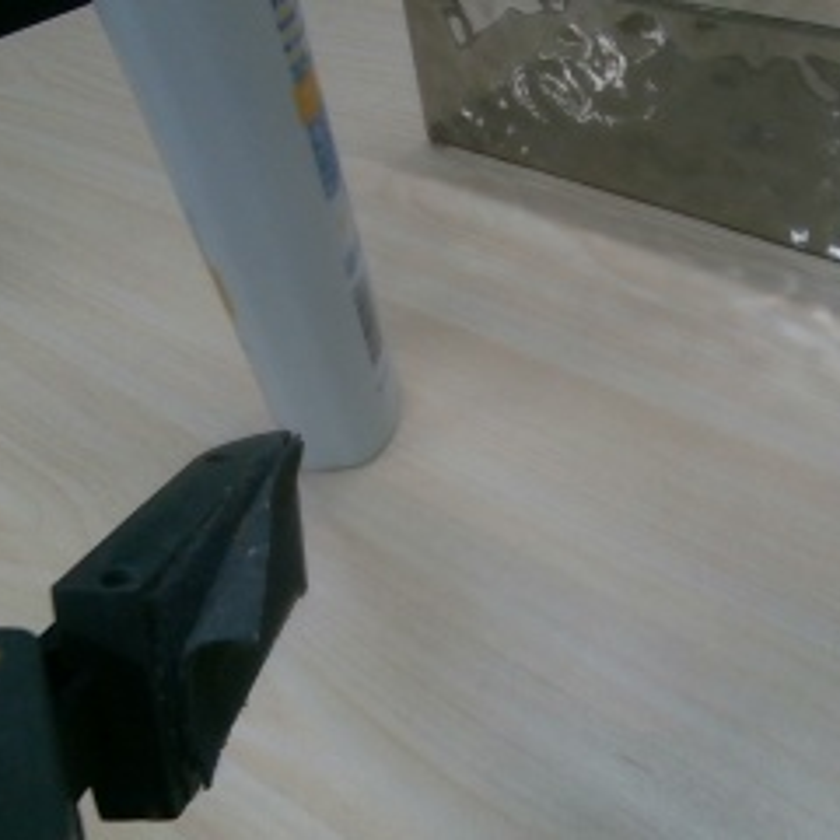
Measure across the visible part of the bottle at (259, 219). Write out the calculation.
True size ≈ 3.5 cm
Edges: (200, 245), (344, 183)
Size in the image = √((344 - 200)² + (245 - 183)²) = 157 px
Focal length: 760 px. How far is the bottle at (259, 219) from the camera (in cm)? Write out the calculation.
Distance from the camera = focal length · true size / size in the image = 760 · 3.5 / 157 = 16.9 cm
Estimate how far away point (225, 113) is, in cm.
14.6
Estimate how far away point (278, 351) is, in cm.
18.6
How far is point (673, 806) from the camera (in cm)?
15.1
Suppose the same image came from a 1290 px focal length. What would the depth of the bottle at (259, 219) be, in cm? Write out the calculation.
Distance from the camera = focal length · true size / size in the image = 1290 · 3.5 / 157 = 28.8 cm
